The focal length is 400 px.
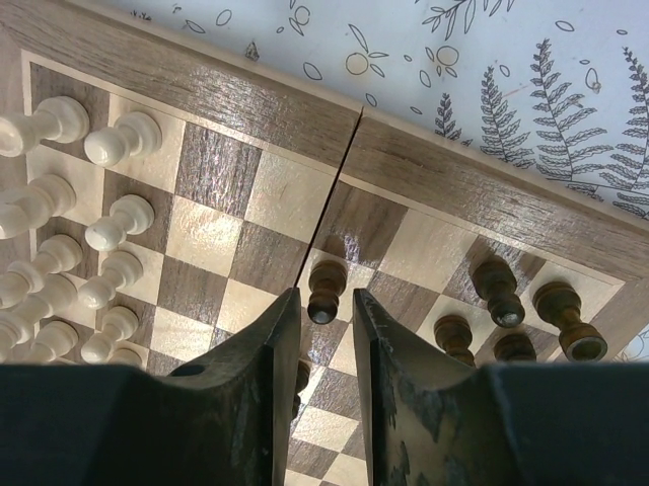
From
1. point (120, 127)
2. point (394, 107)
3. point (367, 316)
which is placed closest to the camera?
point (367, 316)

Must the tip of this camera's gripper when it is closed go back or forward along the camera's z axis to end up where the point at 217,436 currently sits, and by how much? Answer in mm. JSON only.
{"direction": "back", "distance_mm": 95}

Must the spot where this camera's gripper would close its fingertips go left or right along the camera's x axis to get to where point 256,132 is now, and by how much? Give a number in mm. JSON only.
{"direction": "left", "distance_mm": 24}

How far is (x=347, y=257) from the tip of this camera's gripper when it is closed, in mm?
23

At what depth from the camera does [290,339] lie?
119 millimetres

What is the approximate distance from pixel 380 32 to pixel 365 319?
106 millimetres

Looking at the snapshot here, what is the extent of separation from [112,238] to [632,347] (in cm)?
24.5

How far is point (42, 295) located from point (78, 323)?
3.0cm

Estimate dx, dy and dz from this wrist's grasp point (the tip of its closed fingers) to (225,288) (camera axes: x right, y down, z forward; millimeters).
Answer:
(-45, -1, 29)

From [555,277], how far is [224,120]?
0.464 ft

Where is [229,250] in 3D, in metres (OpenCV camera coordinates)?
(-0.042, 0.001, 0.169)

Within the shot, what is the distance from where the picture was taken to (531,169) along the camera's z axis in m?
0.16

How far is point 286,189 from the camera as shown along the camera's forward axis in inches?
6.00

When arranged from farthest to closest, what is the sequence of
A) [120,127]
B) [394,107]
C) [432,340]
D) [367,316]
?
[432,340], [394,107], [120,127], [367,316]

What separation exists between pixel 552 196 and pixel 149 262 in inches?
6.57

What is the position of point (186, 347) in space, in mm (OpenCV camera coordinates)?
(-72, 51, 200)

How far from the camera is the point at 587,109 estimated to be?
0.492ft

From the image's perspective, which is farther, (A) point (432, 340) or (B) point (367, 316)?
(A) point (432, 340)

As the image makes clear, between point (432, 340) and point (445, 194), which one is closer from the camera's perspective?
point (445, 194)

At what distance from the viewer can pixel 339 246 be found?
0.530 feet

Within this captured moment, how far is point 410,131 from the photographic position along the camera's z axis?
0.14 meters

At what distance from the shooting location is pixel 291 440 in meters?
0.23

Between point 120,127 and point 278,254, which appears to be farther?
point 278,254

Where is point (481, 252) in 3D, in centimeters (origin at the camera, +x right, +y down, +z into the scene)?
(6.0, 0.2, 15.6)

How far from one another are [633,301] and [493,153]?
0.08 m

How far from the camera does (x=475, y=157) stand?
0.481ft

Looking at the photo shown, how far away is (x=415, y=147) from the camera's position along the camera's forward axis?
139 mm
